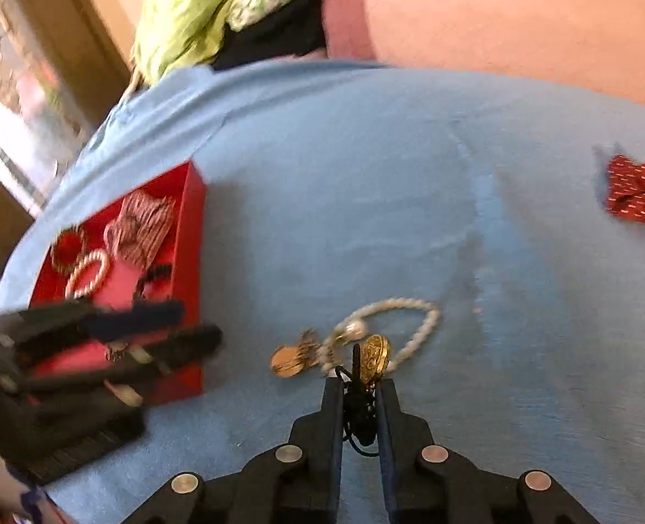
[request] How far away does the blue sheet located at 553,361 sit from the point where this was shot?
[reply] 14.5 cm.
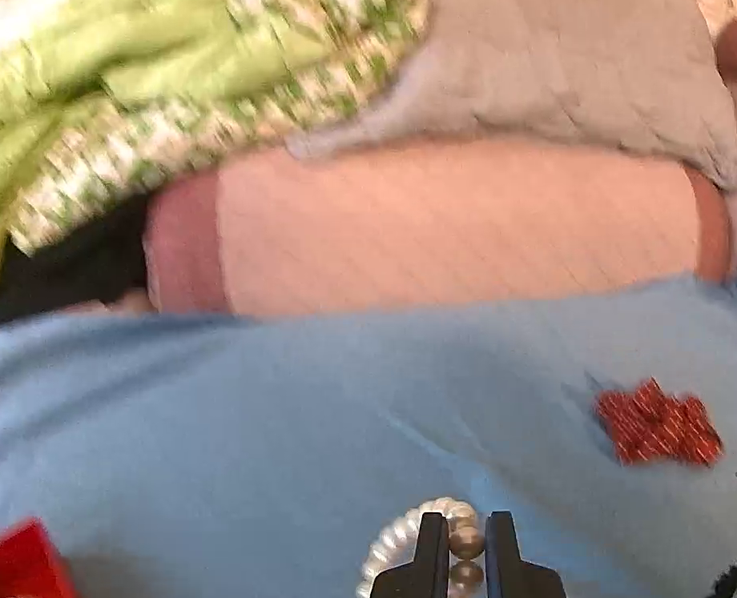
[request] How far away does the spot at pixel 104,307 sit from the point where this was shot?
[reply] 54.5 cm.
